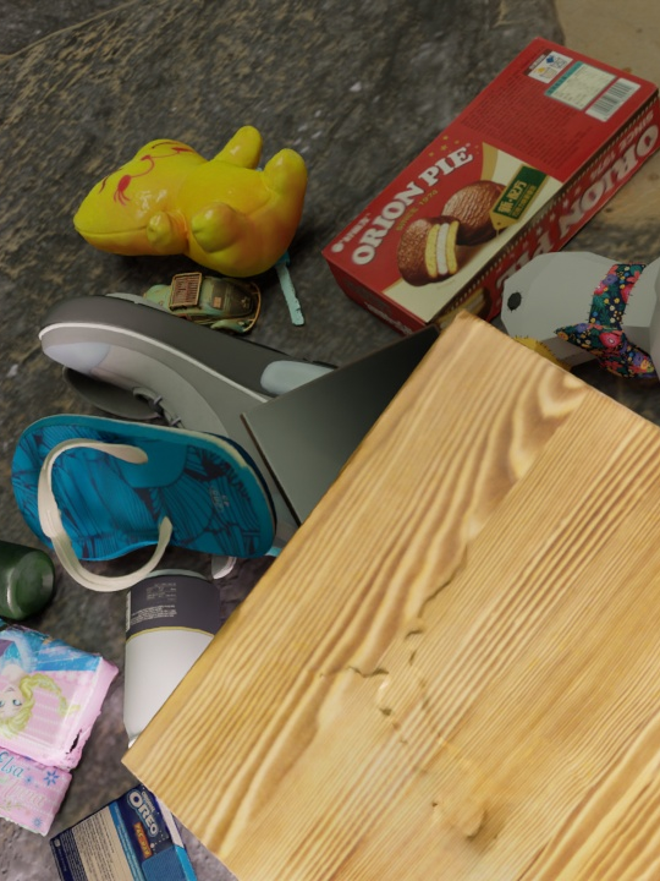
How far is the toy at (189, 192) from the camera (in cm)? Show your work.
Edges: (80, 203), (305, 201)
Physical span parallel to the image plane ≈ 18.4 cm
Span in pixels = √((305 - 80)² + (203 - 201)²) = 225 px
Focal length ≈ 1120 px
Depth = focal length × physical span / span in pixels = 1120 × 18.4 / 225 = 91.6 cm
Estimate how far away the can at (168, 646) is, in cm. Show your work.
Edges: (219, 589), (123, 717)
Physical span parallel to the image plane ≈ 10.6 cm
Span in pixels = √((219 - 123)² + (717 - 589)²) = 160 px
Depth = focal length × physical span / span in pixels = 1120 × 10.6 / 160 = 74.2 cm
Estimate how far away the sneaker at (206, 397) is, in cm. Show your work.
Edges: (65, 301), (316, 494)
Physical span parallel to the image plane ≈ 21.9 cm
Span in pixels = √((316 - 65)² + (494 - 301)²) = 317 px
Depth = focal length × physical span / span in pixels = 1120 × 21.9 / 317 = 77.4 cm
